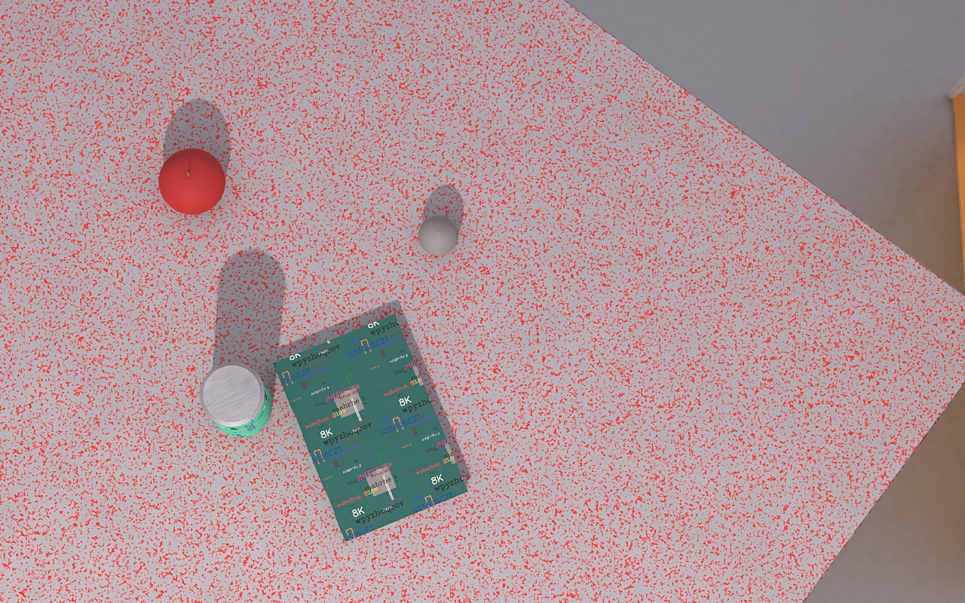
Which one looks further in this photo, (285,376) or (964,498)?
(964,498)

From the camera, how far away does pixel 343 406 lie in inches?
108.60

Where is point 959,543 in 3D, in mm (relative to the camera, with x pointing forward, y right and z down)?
(3698, 672, 342)

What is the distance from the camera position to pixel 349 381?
9.063ft

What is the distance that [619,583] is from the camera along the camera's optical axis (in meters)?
2.75

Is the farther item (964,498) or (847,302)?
(964,498)

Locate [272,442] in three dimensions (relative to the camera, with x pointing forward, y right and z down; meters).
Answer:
(2.769, -0.222, 0.149)

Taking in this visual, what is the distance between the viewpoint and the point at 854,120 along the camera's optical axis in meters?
3.79

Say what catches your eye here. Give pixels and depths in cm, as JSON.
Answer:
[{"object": "ball", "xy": [438, 235], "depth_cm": 276.0}]

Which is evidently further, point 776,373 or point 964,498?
point 964,498

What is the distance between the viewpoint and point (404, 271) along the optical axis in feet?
9.18

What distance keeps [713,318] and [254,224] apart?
0.50 metres

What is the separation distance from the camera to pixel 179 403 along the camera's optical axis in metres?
2.77

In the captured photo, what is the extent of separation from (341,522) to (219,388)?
0.673 ft

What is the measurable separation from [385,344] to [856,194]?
3.952 feet

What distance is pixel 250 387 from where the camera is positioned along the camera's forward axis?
8.709 ft

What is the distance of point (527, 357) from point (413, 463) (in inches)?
6.55

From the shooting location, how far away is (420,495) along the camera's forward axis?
2746 millimetres
